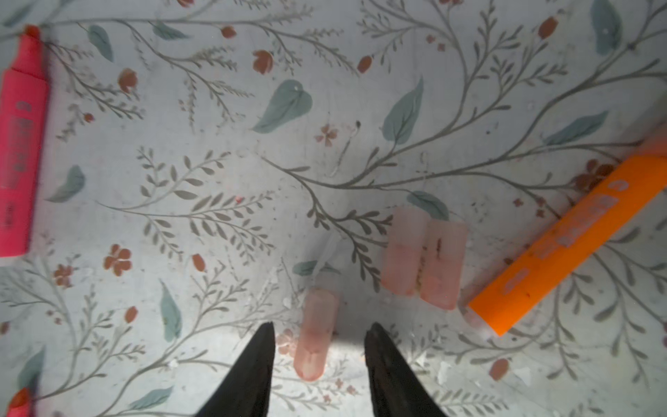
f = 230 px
Q1. Estimate the distance from the camera to the pinkish translucent pen cap at (404, 278). Use cm.
A1. 10.7

Q2. Distance of the orange pen at (563, 238) from the lens? Use cm.
A2. 9.8

Q3. Does the end effector need a leftward or rightward shift to align with the pinkish translucent pen cap at (404, 278)?
A3. right

